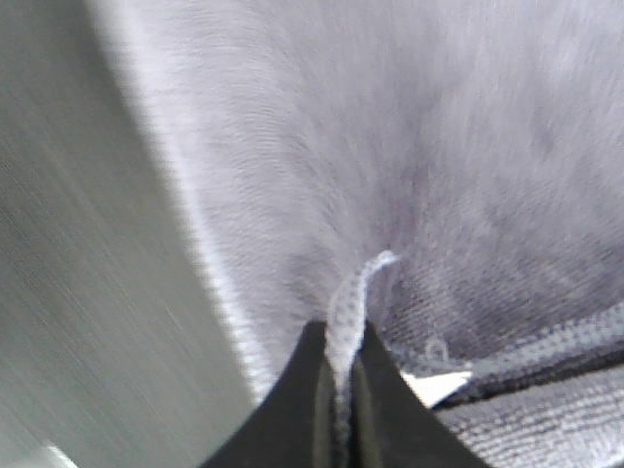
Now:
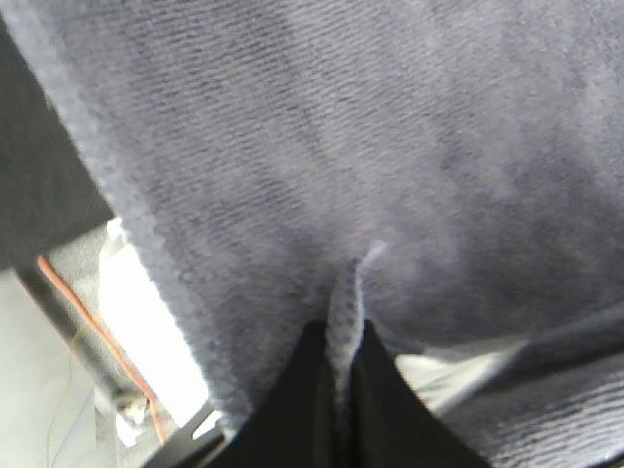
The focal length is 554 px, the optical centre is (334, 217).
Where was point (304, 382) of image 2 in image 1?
on the gripper
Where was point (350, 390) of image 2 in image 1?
on the gripper
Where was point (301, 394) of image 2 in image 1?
on the gripper
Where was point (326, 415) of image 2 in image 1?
on the gripper
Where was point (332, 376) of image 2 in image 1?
on the gripper
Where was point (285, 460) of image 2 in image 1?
on the gripper
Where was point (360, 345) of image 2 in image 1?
on the gripper
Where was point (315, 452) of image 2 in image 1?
on the gripper
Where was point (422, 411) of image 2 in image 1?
on the gripper
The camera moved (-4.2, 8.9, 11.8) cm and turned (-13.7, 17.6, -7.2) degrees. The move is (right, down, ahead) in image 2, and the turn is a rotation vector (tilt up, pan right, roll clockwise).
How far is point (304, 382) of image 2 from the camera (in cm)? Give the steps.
Match in image 1: it moves with the camera, so can't triangulate
Depth: about 9.0 cm
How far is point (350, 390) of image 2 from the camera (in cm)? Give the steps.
Match in image 1: it moves with the camera, so can't triangulate
Depth: about 9.2 cm
